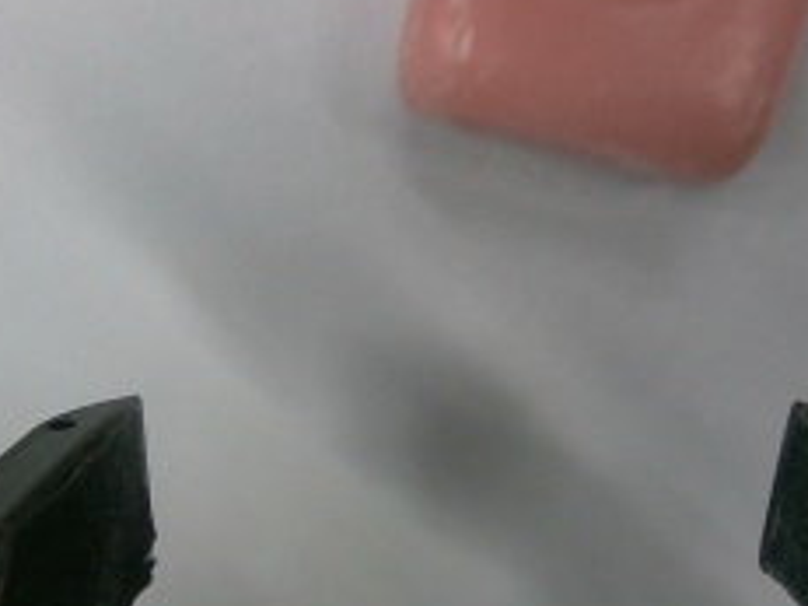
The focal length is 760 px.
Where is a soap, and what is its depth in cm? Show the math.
Location: (610, 68)
Edge pixels: (400, 84), (785, 84)
Apparent size = 785 - 400 = 385 px
Real size ≈ 5.2 cm
Depth = focal length * real size / apparent size = 760 * 5.2 / 385 = 10.3 cm
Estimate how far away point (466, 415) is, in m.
0.146
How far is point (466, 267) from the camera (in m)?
0.138
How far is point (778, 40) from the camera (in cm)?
9.9
